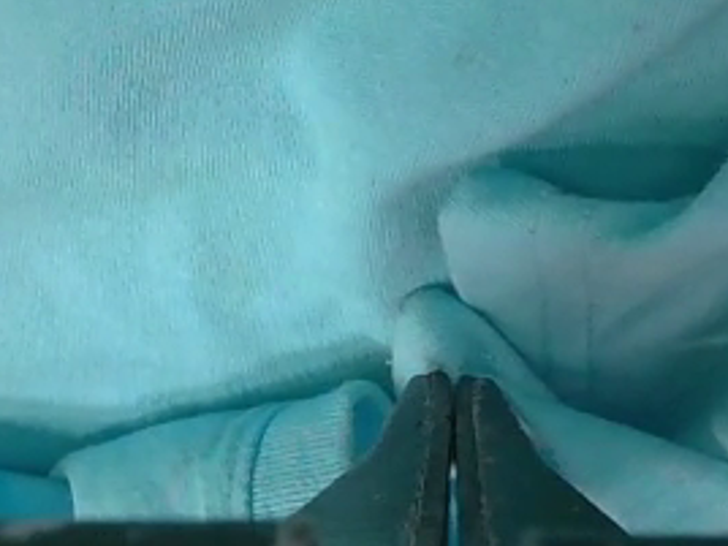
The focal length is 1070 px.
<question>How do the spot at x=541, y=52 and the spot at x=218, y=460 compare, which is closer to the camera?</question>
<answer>spot at x=541, y=52</answer>
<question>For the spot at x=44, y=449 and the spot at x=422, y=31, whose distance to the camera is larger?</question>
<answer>spot at x=44, y=449</answer>
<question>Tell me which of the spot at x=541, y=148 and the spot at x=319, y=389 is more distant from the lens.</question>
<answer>spot at x=319, y=389</answer>
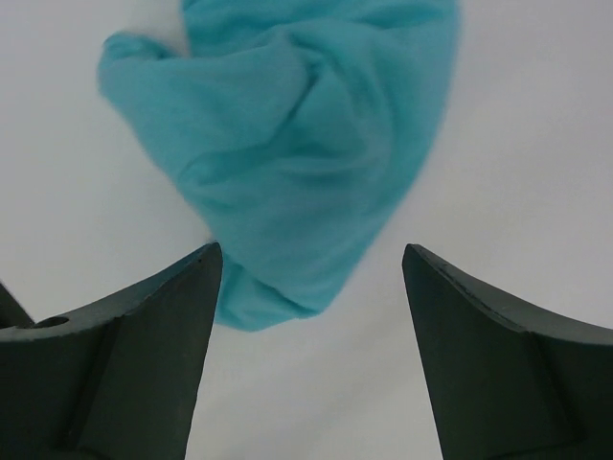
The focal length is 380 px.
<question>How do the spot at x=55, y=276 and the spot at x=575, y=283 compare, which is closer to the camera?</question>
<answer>spot at x=55, y=276</answer>
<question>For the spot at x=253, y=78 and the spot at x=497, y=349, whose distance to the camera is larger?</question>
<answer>spot at x=253, y=78</answer>
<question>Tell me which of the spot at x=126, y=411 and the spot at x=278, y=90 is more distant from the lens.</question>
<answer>spot at x=278, y=90</answer>
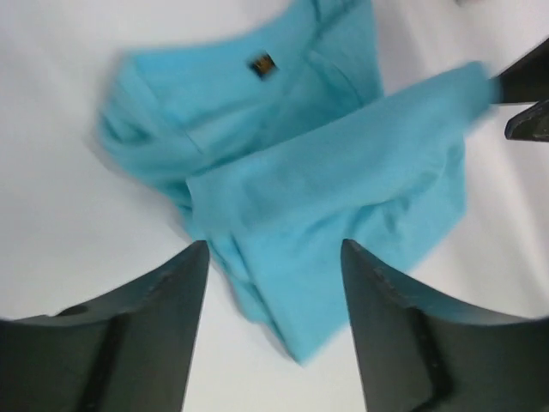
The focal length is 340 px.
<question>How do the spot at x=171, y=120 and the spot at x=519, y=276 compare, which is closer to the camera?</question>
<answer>spot at x=171, y=120</answer>
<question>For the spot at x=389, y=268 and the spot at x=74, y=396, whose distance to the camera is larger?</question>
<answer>spot at x=389, y=268</answer>
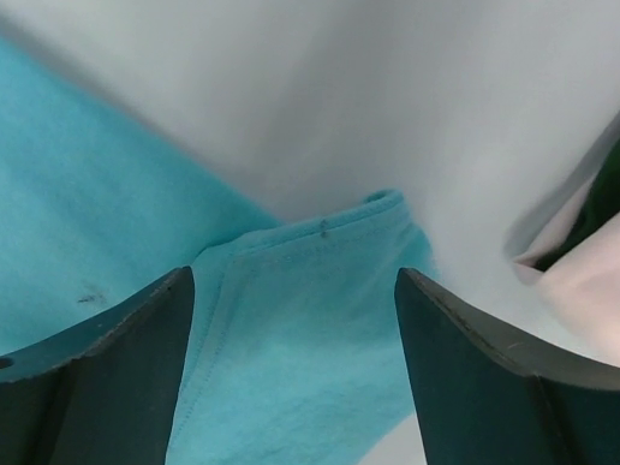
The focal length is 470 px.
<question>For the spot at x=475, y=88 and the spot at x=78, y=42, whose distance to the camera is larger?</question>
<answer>spot at x=475, y=88</answer>
